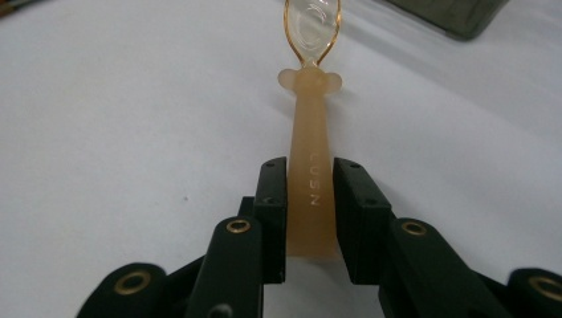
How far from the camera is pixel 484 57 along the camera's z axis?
0.142 metres

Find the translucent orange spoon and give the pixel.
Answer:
[309, 159]

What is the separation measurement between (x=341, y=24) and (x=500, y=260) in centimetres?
12.9

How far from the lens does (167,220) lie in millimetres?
116

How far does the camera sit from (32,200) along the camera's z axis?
12.1 cm

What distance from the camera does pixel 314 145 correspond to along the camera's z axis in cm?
9.4

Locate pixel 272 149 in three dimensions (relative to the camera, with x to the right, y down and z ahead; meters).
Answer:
(-0.003, -0.005, 0.126)

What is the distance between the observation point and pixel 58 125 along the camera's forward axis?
133mm

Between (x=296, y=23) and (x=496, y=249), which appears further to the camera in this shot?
(x=296, y=23)

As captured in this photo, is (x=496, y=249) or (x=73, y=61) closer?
(x=496, y=249)

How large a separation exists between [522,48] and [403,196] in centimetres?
10.3

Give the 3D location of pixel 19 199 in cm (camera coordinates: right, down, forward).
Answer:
(-11.0, 1.7, 12.1)

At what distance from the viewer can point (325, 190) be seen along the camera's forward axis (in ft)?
0.287

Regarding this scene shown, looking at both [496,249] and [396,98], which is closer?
[496,249]

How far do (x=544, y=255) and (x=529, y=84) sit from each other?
79 millimetres

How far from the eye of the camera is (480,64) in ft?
0.460

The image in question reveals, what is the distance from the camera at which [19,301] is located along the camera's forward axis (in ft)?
0.351

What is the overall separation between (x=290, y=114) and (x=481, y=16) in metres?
0.098
